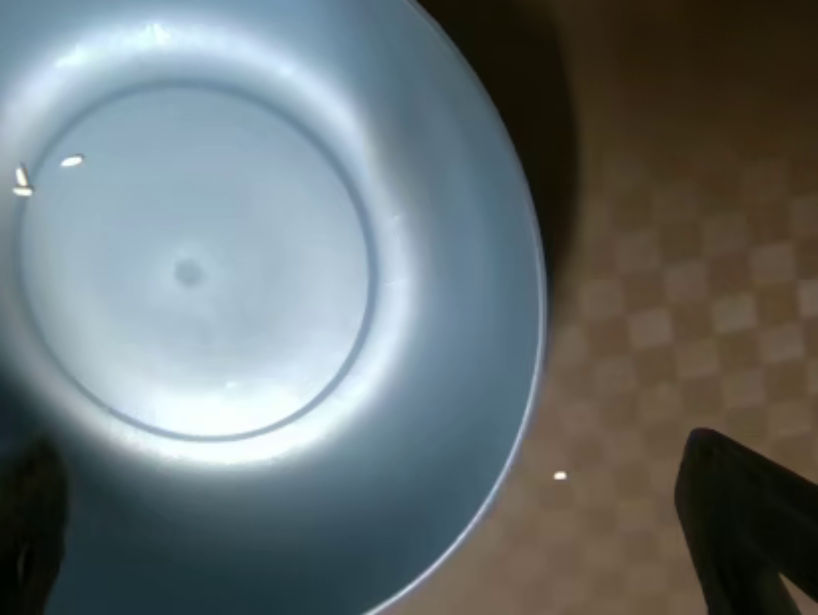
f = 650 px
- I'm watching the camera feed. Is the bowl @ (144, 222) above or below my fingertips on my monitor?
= above
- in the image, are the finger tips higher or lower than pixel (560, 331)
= lower
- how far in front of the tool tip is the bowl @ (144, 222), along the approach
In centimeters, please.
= 11.5
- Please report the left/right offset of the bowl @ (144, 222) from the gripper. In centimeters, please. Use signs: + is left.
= 6.7
